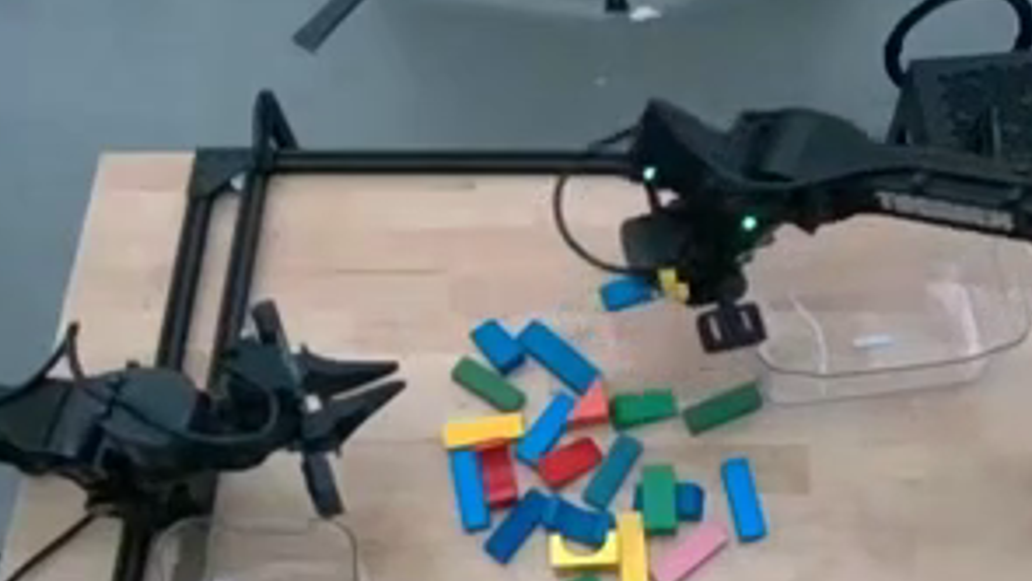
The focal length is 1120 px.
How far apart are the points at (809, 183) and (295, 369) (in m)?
0.442
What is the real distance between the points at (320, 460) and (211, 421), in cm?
9.0
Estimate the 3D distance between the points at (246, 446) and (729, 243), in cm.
40.7
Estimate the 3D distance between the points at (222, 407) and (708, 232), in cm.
40.1
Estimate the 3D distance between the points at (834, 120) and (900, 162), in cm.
5.7
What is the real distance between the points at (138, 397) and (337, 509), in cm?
17.1
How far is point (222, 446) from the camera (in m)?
0.856
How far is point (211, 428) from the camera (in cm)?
85.3
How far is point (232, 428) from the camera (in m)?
0.852
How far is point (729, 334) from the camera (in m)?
0.910
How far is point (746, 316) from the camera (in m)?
0.920
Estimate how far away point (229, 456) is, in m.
0.863
